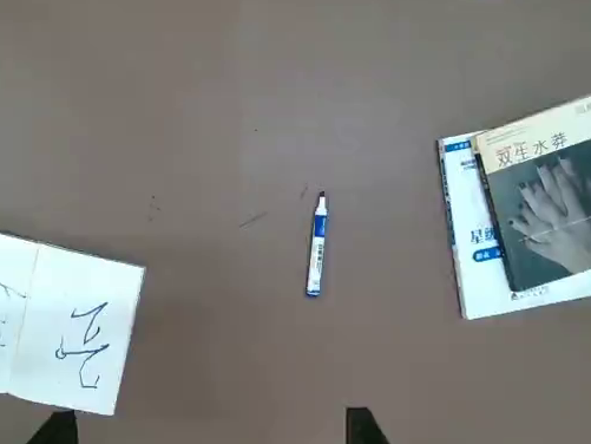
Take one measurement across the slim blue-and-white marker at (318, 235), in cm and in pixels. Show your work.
Real span ≈ 13.7 cm
Edges: (312, 297), (323, 191)
Span in the image = sqrt((323 - 312)^2 + (297 - 191)^2) = 107 px
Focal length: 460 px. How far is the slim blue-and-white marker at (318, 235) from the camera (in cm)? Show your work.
Distance from the camera = focal length * real span / span in the image = 460 * 13.7 / 107 = 58.9 cm
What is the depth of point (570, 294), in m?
0.593
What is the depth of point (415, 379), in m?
0.619
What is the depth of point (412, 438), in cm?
63.0
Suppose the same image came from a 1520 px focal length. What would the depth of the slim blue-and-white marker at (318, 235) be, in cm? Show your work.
Distance from the camera = focal length * real span / span in the image = 1520 * 13.7 / 107 = 194.6 cm
